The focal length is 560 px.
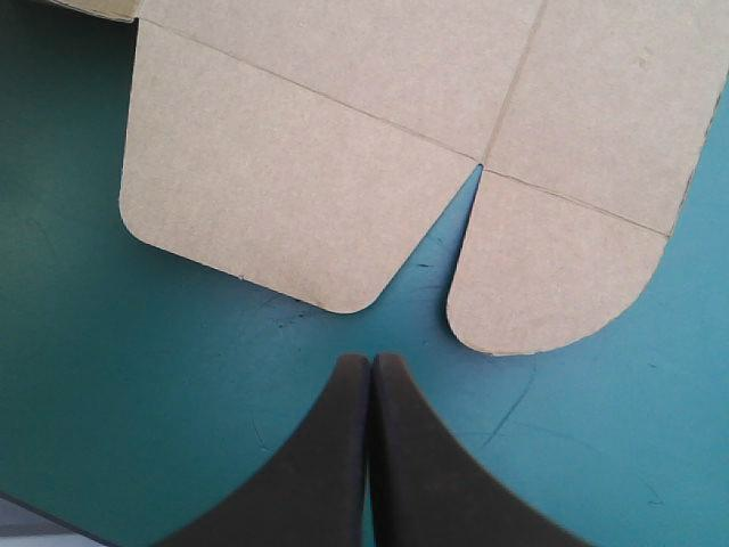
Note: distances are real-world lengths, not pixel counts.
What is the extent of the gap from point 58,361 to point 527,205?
24.8 cm

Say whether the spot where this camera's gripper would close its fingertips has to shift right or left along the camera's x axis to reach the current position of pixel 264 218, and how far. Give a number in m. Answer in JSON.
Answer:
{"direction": "left", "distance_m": 0.050}

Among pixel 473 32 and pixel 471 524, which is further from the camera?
pixel 473 32

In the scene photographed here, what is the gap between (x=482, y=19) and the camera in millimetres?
286

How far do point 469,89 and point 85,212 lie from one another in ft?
0.68

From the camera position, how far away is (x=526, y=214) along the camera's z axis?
0.28m

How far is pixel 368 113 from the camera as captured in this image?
0.28 m

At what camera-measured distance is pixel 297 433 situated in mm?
86

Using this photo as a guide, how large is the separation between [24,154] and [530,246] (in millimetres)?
264

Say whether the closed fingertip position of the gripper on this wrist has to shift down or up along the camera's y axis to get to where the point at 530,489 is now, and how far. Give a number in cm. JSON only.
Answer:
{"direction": "down", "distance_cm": 8.6}

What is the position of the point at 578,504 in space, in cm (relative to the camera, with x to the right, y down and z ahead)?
(10.4, 12.5, 27.6)

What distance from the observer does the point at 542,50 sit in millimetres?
286

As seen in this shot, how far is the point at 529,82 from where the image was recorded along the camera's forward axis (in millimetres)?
285

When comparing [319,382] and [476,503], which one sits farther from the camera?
[319,382]

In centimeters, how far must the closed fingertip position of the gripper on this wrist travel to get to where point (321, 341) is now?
16.4

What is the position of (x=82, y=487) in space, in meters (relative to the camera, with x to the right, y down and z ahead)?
(-0.138, 0.118, 0.280)

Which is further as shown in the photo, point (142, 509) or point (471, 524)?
point (142, 509)

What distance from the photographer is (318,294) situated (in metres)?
0.27

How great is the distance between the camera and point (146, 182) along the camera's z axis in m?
0.28

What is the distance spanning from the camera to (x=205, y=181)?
27.6 centimetres

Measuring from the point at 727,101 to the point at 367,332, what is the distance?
219mm

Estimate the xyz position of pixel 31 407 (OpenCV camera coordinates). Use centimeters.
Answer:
(-16.6, 8.0, 28.4)

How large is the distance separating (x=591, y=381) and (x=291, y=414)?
0.15 metres

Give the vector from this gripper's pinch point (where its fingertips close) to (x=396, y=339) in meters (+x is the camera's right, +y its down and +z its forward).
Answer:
(0.016, 0.014, 0.162)

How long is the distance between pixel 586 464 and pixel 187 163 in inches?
9.61
